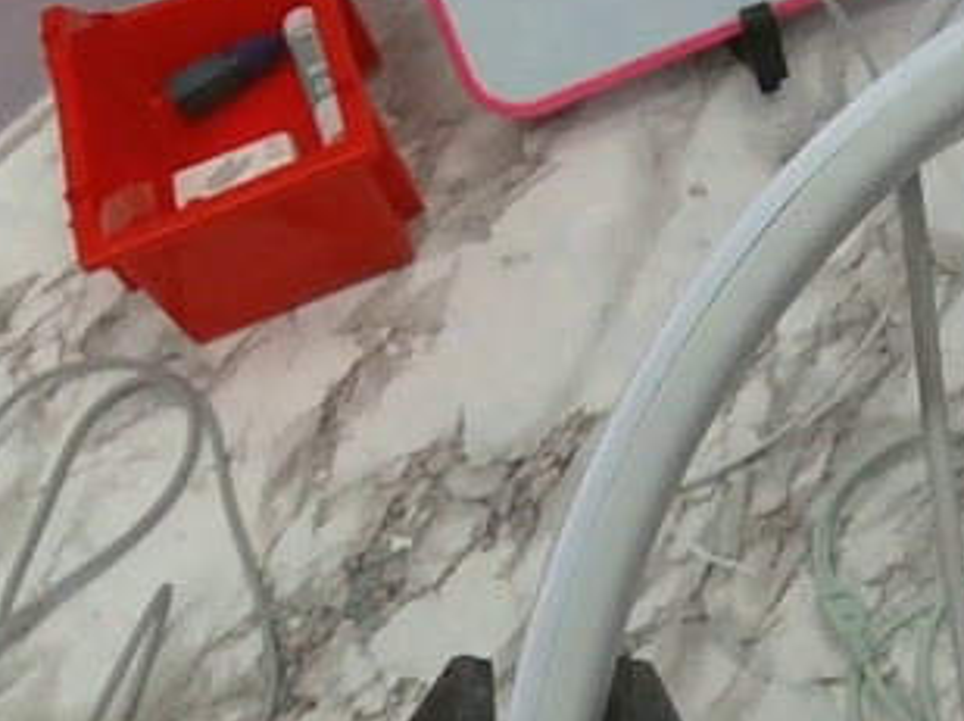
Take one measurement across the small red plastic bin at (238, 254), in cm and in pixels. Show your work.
True size ≈ 12.2 cm
Edge pixels: (67, 195), (364, 80)
Apparent size = √((364 - 67)² + (195 - 80)²) = 318 px
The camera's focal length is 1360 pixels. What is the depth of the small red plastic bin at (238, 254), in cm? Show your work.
Distance = focal length × true size / apparent size = 1360 × 12.2 / 318 = 52.2 cm
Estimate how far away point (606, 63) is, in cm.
54.8
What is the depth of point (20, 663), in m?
0.52
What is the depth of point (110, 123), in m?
0.56
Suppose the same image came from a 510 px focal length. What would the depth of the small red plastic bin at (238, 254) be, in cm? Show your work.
Distance = focal length × true size / apparent size = 510 × 12.2 / 318 = 19.6 cm
